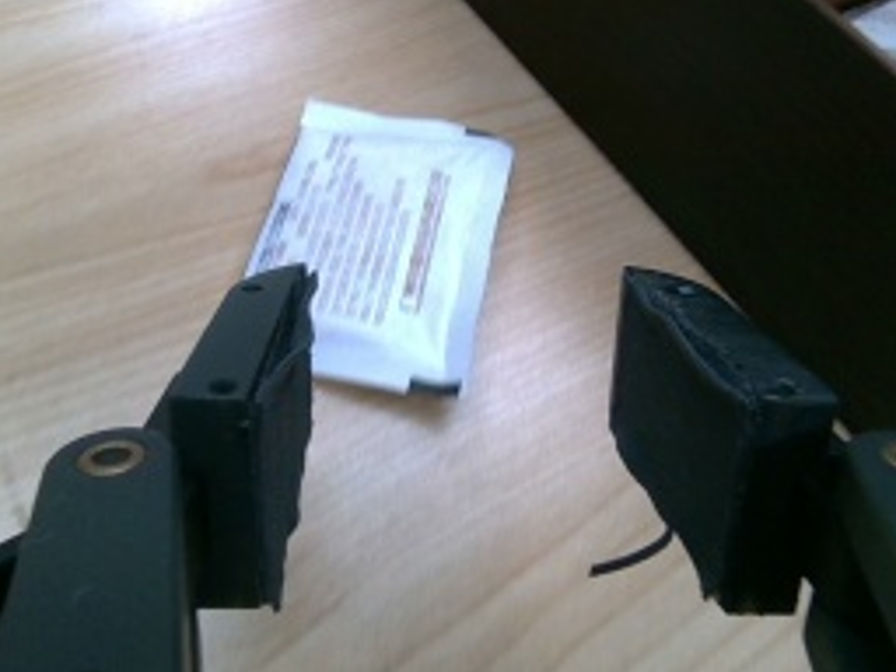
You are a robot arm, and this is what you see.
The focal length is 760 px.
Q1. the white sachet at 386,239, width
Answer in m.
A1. Just about 0.048 m.

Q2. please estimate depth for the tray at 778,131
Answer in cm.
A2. 14.1 cm or so.

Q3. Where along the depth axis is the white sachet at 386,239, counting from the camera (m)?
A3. I'd estimate 0.160 m.

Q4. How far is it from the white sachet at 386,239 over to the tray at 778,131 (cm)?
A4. My estimate is 7.8 cm.

